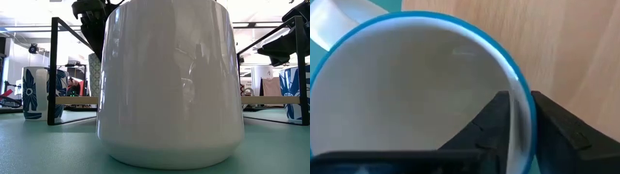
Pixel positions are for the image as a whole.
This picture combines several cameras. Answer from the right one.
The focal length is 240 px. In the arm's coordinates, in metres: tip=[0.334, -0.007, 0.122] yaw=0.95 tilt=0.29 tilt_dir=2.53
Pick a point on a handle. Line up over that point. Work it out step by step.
Handle: pixel (328, 12)
Spot straight below the gripper: (519, 101)
Gap right in the picture ~ -0.083 m
Gap up in the picture ~ 0.040 m
Picture right, in the arm's axes = (cos(yaw), sin(yaw)) = (cos(0.95), sin(0.95)) = (0.582, 0.813)
Picture up, in the arm's axes = (-sin(yaw), cos(yaw)) = (-0.813, 0.582)
Move = gap right * picture right + gap up * picture up = -0.083 * (0.582, 0.813) + 0.040 * (-0.813, 0.582) = (-0.081, -0.044) m
Target = tip + move = (0.334, -0.007) + (-0.081, -0.044) = (0.253, -0.051) m
Distance to move = sqrt((-0.081)**2 + (-0.044)**2) = 0.092 m
Lined up to begin with (within 0.02 m)? 0.092 >= 0.02, so no
